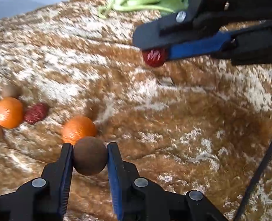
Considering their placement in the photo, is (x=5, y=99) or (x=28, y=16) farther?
(x=28, y=16)

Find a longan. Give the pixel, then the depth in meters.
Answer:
[90,156], 0.104 meters

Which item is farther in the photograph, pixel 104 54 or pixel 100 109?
pixel 104 54

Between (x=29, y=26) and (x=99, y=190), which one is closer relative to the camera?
(x=99, y=190)

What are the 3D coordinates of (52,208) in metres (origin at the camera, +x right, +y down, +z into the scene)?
(-0.032, 0.042, 0.062)

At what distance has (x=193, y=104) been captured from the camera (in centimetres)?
22.7

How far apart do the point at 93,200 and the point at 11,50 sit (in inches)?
9.86

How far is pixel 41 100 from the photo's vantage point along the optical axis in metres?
0.205

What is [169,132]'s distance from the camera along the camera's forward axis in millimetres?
212

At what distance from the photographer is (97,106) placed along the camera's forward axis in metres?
0.220

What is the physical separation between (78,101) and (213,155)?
180 mm

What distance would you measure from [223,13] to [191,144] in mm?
157

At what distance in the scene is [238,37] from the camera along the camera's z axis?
4.73 inches

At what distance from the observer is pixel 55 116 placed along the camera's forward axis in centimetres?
20.0

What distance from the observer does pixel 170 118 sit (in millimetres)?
217

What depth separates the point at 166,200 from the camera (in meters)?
0.074

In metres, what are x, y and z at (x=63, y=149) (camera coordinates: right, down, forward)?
(-0.043, 0.024, 0.103)

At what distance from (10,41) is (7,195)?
0.925 feet
